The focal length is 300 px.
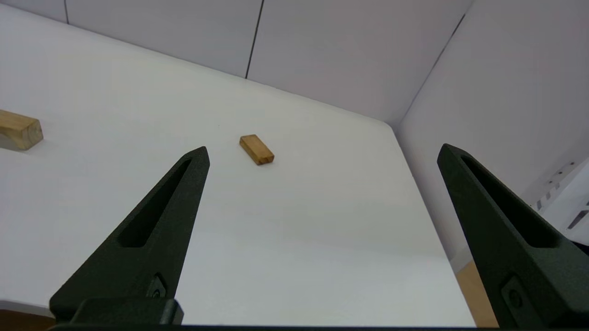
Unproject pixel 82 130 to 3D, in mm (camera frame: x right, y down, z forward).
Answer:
(-294, -49, 408)

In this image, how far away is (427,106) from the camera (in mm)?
612

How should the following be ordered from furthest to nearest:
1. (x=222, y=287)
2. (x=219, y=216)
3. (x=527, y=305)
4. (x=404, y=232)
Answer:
(x=404, y=232)
(x=219, y=216)
(x=222, y=287)
(x=527, y=305)

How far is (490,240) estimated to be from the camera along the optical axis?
88 mm

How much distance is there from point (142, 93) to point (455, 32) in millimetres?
603

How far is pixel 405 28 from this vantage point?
22.97 inches

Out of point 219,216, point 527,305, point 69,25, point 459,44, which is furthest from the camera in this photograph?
point 69,25

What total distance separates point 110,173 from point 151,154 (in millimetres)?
60

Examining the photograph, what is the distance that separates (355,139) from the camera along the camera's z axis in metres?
0.608

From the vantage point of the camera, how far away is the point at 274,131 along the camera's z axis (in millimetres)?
544

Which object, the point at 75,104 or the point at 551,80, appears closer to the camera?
the point at 551,80

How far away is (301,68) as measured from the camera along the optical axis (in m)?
0.643

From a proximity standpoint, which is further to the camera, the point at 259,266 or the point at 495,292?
the point at 259,266

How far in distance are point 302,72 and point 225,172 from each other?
1.081 feet

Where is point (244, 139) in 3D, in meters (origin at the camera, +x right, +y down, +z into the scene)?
(-0.081, -0.042, 0.472)

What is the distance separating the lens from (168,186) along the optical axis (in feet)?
0.315

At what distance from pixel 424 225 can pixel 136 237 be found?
1.470 feet

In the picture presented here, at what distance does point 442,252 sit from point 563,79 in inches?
10.21

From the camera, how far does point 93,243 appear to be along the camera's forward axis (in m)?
0.289

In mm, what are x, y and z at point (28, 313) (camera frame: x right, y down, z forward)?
(-213, 118, 237)

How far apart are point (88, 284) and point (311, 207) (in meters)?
0.359

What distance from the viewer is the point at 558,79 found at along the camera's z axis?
356 millimetres

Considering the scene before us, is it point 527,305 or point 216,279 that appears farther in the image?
point 216,279
